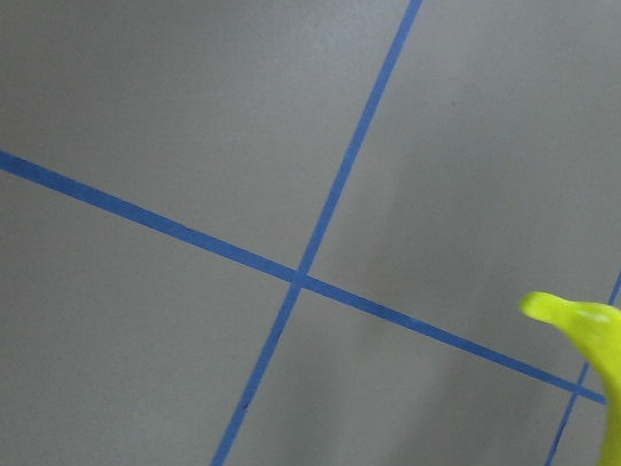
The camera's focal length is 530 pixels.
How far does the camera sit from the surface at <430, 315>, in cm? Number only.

47.5

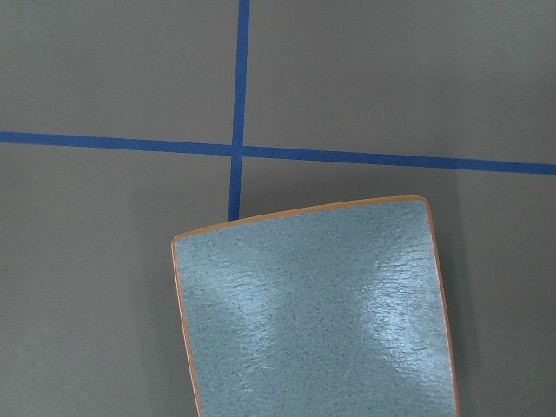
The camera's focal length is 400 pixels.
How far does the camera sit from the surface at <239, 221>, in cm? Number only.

31.8

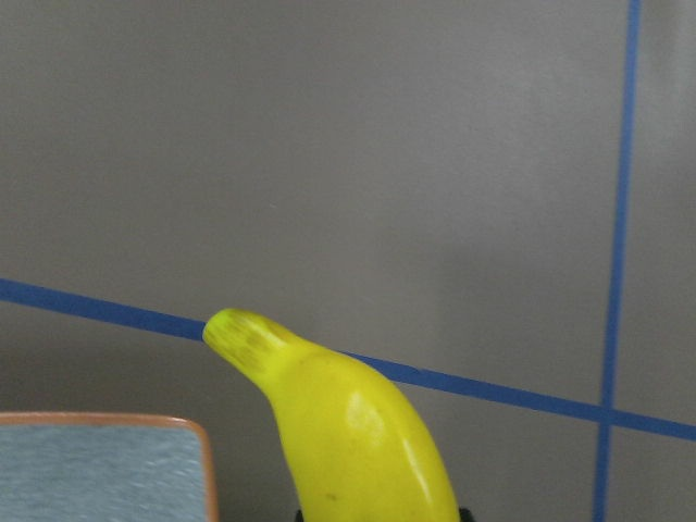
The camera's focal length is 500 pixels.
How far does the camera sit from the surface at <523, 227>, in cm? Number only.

33.4

